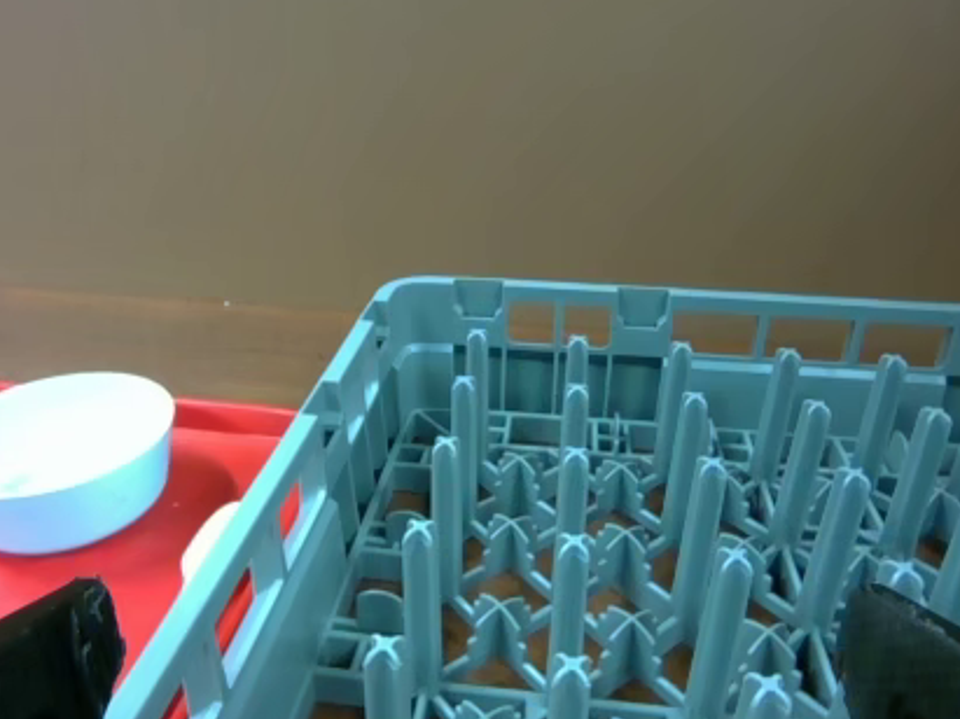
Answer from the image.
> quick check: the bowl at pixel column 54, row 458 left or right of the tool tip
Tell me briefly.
Hmm, left.
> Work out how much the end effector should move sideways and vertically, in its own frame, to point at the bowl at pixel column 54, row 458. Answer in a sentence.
It's 24.0 cm to the left and 16.5 cm down in the gripper's frame.
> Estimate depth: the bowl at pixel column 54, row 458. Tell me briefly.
Roughly 42.4 cm.
